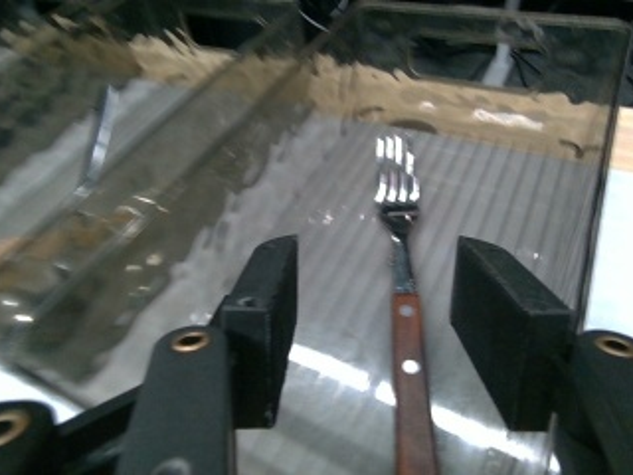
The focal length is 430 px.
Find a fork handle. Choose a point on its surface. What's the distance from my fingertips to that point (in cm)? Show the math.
Where the fingertips would meet: at (368, 262), depth ~ 11.2 cm
Fork handle: at (414, 424), depth ~ 16.2 cm
Forward = object depth - fingertip depth = 16.2 - 11.2 = 5.0 cm
Right of the fingertips ~ 2.2 cm
Down from the fingertips ~ 6.4 cm
Total distance = sqrt(forward**2 + right**2 + down**2) = sqrt(5.0**2 + 2.2**2 + 6.4**2) = 8.4 cm
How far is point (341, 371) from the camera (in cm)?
19.5
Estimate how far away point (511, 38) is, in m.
0.242
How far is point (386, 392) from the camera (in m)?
0.186
